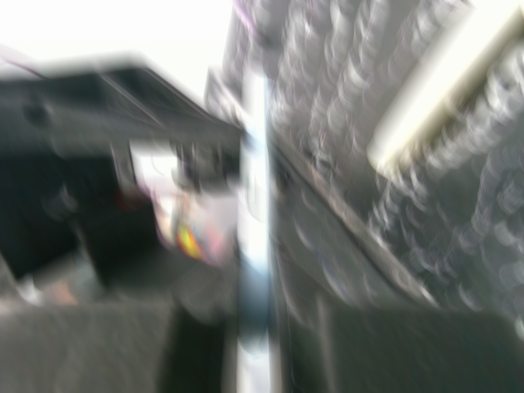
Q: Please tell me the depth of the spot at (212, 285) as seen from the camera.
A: About 8.8 cm
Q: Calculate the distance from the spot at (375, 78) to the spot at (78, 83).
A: About 28.9 cm
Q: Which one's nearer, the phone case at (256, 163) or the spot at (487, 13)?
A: The phone case at (256, 163)
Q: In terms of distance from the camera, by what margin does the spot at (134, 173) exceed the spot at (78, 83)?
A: About 5.5 cm
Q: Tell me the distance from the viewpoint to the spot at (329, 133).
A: About 40.7 cm
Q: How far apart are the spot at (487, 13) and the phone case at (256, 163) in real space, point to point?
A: About 19.8 cm
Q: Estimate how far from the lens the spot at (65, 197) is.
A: About 17.0 cm
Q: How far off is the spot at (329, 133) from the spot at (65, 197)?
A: About 31.6 cm
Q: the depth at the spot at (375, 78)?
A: About 33.7 cm
